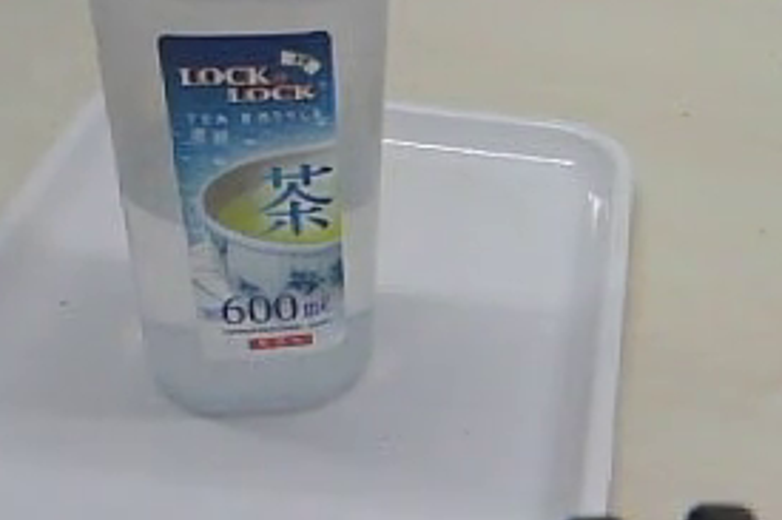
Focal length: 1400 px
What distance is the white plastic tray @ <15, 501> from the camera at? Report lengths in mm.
358
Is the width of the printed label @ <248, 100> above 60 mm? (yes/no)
No
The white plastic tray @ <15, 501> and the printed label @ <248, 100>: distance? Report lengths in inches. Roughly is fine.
5
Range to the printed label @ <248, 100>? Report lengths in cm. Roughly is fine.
32
